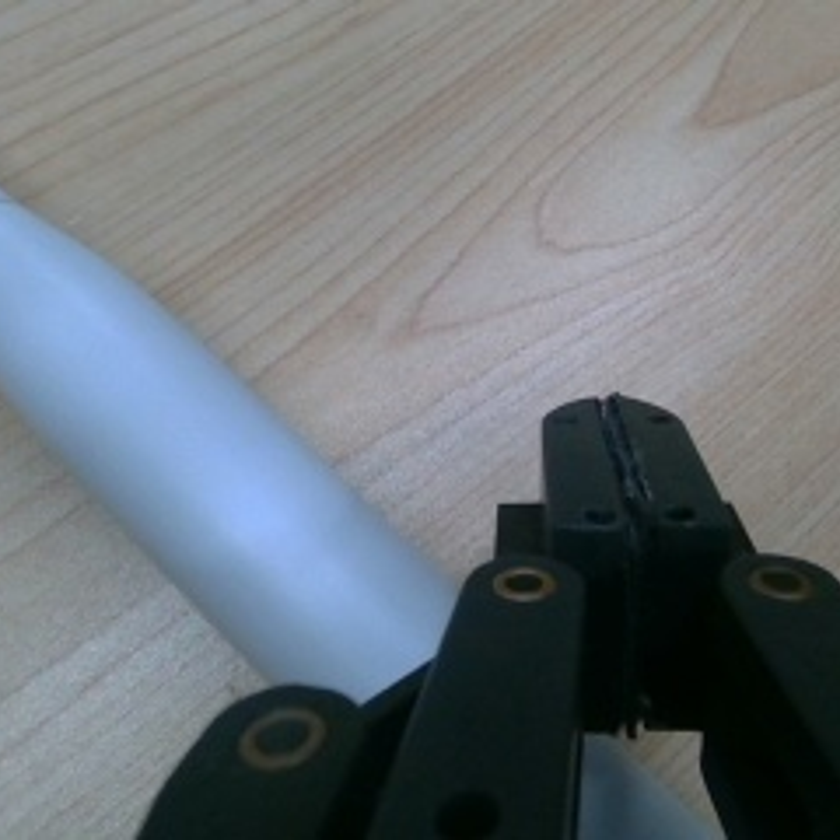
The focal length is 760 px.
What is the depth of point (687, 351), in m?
0.131
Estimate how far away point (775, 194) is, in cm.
14.3
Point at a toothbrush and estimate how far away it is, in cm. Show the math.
Pixel: (201, 460)
Edge pixels: (25, 419), (144, 296)
Size in the image = √((144 - 25)² + (419 - 296)²) = 171 px
True size ≈ 2.4 cm
Depth = focal length × true size / size in the image = 760 × 2.4 / 171 = 10.7 cm
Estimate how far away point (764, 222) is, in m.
0.141
